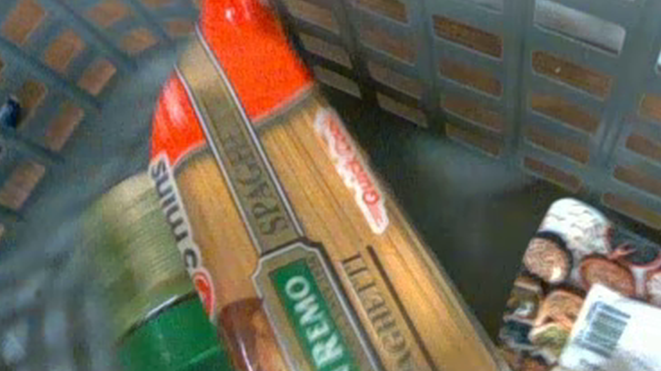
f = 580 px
- I'd like the distance from the camera to the point at x=430, y=18. I need it in m. Number only.
= 0.191
- Compared with the point at x=61, y=226, is the point at x=398, y=180 closer to the camera? Yes or no?
= yes
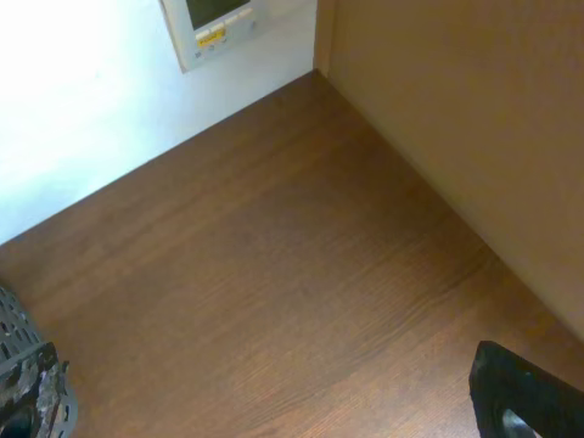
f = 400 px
- I'd like the distance from the camera to the point at x=168, y=124. I need it in m. Number only.
= 0.574
- Compared with the point at x=169, y=189, is the point at x=150, y=382 closer to the camera? Yes or no?
= yes
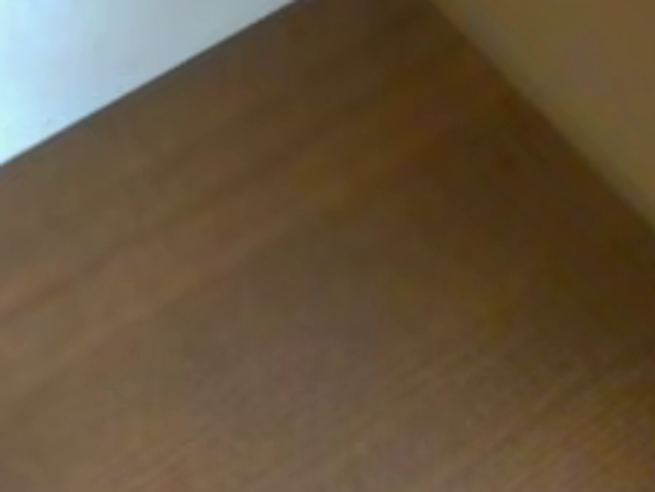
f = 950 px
- I'd like the distance from the camera to the point at x=572, y=318. I need it in m. Number only.
= 0.577
